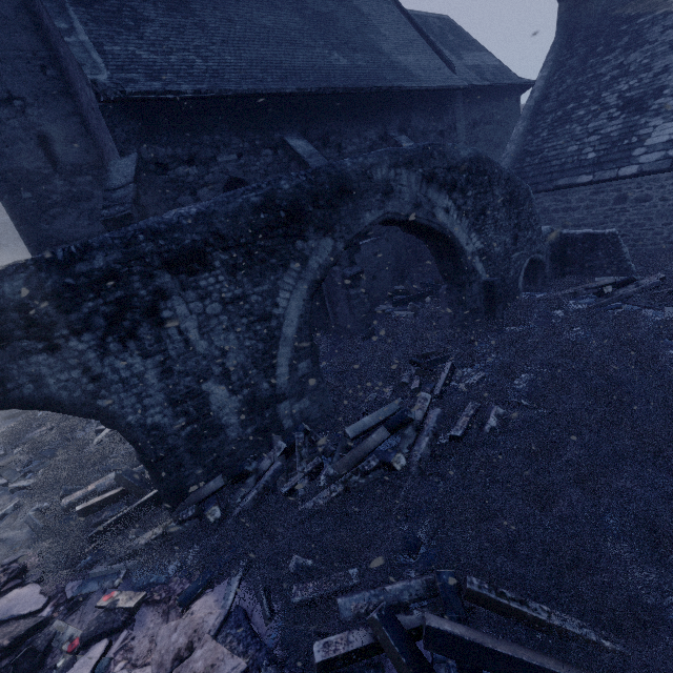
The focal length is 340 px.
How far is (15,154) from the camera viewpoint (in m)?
8.05

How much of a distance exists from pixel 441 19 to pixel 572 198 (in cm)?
1345

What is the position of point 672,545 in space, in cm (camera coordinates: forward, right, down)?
(355, 355, 221)

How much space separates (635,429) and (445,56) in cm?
1570

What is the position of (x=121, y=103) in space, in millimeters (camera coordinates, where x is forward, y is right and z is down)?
(7230, -4621, -5005)

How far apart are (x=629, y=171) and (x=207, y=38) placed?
12.8 metres

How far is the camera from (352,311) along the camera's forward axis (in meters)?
10.4

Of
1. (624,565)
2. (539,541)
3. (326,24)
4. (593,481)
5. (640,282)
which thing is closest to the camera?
(624,565)

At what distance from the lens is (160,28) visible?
839 centimetres

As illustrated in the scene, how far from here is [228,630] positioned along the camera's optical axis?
375cm

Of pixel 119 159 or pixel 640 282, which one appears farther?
pixel 640 282

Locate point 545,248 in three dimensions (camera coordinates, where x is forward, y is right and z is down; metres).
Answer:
(10.15, 6.30, -2.65)

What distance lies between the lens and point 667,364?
607 centimetres

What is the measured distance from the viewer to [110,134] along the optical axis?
7.20 meters

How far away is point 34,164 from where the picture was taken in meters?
8.27

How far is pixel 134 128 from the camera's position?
743 cm

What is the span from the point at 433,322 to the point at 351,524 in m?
7.01

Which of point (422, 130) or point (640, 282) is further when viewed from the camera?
point (422, 130)

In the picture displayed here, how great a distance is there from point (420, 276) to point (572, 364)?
750 centimetres

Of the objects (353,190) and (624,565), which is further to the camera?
(353,190)

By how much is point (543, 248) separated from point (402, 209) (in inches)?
231

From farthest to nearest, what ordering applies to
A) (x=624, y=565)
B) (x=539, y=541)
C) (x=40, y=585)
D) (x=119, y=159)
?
(x=119, y=159)
(x=40, y=585)
(x=539, y=541)
(x=624, y=565)

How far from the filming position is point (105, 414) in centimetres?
456
